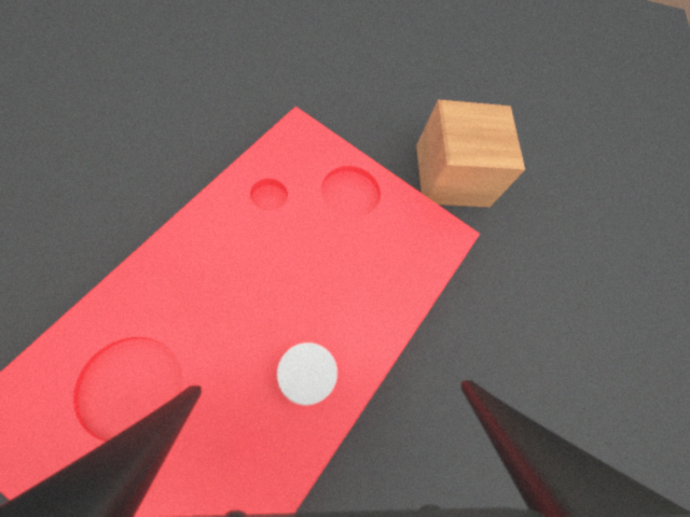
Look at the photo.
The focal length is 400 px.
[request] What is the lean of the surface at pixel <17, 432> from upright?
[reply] 90°.
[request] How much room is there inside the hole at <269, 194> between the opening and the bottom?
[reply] 0.7 centimeters.
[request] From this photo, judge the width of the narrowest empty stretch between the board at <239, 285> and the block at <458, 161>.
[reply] 0.4 centimeters.
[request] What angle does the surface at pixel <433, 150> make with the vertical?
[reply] 0°.
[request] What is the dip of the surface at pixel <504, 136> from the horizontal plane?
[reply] 0°.
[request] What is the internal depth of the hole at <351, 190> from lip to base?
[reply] 0.5 centimeters.
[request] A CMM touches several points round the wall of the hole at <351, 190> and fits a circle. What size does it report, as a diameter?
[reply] 3.2 centimeters.
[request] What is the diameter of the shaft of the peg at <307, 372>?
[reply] 2.4 centimeters.
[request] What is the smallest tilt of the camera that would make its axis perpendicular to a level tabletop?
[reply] 24°.
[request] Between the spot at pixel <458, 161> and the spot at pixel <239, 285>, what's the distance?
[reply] 12.0 centimeters.
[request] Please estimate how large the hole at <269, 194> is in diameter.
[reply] 1.9 centimeters.
